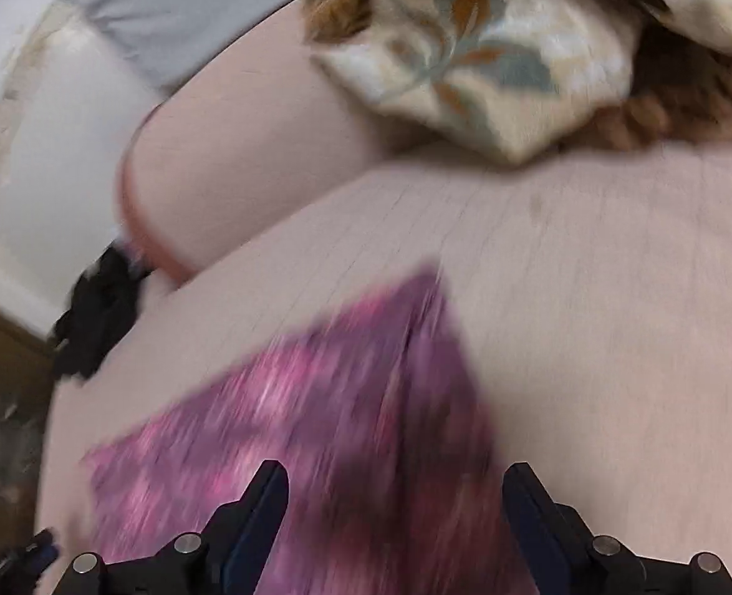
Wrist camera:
Measured from the camera, the closer of point (576, 183) and point (239, 55) is point (576, 183).
From the lens, point (227, 448) is about 28.2cm away.
Weighing point (126, 142) against point (320, 333) for camera distance, the nearer is point (320, 333).
The z-distance from the camera to point (367, 323) is 27.5cm.
